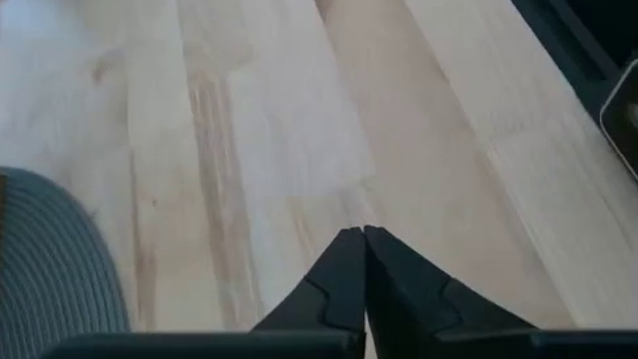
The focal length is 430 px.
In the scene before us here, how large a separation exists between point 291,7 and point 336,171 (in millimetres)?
120

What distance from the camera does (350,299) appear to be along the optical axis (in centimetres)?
6.9

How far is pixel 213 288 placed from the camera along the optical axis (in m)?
0.212

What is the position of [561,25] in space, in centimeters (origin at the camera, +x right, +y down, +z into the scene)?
(11.3, -7.2, 19.5)

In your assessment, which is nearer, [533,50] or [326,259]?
[326,259]

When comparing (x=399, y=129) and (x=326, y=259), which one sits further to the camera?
(x=399, y=129)

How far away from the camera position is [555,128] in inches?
7.09

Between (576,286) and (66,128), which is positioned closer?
(576,286)

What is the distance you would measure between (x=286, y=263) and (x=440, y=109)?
10.3 cm

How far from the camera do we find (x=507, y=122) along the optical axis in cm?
18.8

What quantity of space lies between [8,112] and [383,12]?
30.6 cm

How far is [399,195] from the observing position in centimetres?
19.4

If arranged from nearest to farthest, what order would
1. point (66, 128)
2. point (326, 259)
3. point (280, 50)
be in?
point (326, 259)
point (280, 50)
point (66, 128)

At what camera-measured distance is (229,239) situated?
0.716 feet

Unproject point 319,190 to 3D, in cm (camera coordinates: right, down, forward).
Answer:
(0.0, 0.5, 21.0)

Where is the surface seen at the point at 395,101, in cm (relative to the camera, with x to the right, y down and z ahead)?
(3.8, -3.9, 21.3)

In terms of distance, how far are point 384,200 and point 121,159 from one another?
6.82 inches

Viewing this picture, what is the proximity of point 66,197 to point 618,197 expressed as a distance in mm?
301

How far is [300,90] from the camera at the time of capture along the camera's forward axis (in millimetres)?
237

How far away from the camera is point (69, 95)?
31.7 cm

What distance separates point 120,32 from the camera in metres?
0.325

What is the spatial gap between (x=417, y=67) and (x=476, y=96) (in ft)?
0.113

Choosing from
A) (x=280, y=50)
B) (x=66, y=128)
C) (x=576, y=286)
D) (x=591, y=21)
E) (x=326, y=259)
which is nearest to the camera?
(x=326, y=259)
